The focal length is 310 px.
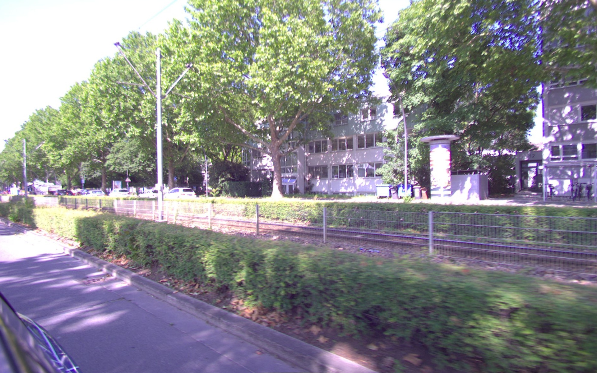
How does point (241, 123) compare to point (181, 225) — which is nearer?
point (181, 225)

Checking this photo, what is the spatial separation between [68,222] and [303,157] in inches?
1354

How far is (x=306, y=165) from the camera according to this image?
41846 mm

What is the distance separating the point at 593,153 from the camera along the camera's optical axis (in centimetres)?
2765

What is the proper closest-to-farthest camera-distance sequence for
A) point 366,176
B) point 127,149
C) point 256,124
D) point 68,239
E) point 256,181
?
point 68,239 → point 366,176 → point 256,181 → point 256,124 → point 127,149

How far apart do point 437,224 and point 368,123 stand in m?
28.3

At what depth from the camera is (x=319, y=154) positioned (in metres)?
40.4

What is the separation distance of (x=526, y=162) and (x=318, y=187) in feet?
73.2

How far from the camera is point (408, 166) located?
81.8 ft

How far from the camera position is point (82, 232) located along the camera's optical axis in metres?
7.50

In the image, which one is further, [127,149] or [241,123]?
[127,149]

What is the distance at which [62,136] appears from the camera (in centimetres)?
5508

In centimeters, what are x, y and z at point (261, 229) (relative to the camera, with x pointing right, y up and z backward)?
(-112, -147, -1071)

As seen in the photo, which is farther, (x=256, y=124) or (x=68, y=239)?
(x=256, y=124)

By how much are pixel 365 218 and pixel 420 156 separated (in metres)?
14.2

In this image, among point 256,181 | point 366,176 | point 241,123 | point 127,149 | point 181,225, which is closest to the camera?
point 181,225

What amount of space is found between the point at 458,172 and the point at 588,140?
370 inches

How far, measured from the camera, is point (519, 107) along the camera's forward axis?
2642 centimetres

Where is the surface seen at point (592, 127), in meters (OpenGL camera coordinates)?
(22.51, 4.26, -23.39)

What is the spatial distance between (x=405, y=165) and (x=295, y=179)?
59.6 ft

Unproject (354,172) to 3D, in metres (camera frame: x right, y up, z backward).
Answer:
(7.29, 1.47, -36.99)

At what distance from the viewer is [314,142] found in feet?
136

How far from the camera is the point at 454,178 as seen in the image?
22.6 meters
